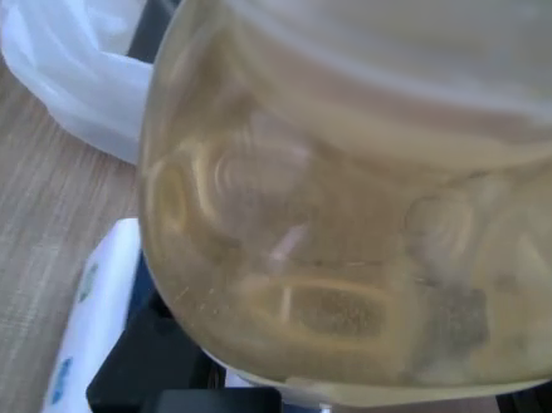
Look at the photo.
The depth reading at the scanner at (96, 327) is 163 mm.
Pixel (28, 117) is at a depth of 261 mm.
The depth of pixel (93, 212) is 248 mm.
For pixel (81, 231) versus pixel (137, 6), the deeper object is pixel (137, 6).
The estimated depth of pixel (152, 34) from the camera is 253 mm.
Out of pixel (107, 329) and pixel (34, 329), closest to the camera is pixel (107, 329).
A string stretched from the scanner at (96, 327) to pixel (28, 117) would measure 163 mm.
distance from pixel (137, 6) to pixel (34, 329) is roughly 256 mm
